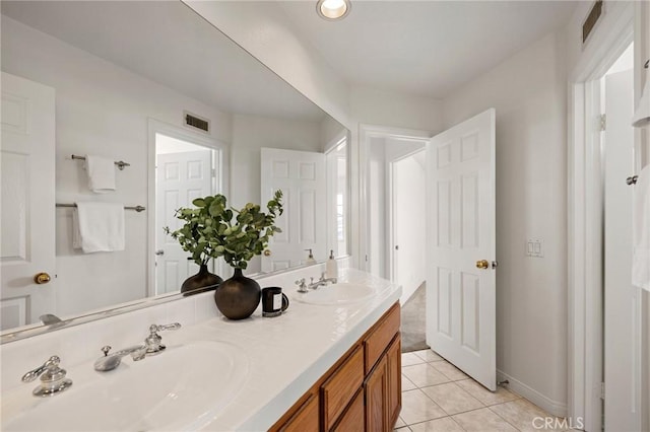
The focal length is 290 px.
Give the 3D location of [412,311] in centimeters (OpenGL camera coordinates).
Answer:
(118, -129, -384)

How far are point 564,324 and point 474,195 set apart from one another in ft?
3.25

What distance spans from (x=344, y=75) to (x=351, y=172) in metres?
0.80

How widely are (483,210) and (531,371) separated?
113cm

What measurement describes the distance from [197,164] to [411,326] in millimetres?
3077

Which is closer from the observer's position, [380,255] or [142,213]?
[142,213]

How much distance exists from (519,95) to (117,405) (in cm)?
267

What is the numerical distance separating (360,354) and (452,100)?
8.25 ft

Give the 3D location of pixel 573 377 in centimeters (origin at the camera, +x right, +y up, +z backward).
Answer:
(146, -95, -168)

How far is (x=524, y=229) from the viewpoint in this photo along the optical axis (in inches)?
79.0

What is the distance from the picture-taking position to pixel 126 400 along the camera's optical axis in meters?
0.64

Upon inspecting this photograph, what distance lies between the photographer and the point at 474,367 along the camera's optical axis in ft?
7.14

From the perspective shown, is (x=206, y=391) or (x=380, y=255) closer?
(x=206, y=391)

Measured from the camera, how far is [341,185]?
7.51ft

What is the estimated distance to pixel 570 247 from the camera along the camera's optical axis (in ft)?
5.58

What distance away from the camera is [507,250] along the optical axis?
2150mm

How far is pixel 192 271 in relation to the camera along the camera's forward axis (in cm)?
107

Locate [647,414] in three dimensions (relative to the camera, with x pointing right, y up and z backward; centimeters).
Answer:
(112, -69, -99)

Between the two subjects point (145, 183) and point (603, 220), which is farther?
point (603, 220)

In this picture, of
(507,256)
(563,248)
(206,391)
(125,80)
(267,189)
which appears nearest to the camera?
(206,391)

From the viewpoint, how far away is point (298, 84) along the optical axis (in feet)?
5.75

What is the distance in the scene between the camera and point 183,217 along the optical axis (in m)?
1.04

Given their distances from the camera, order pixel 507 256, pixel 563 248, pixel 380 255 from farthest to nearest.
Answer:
pixel 380 255
pixel 507 256
pixel 563 248
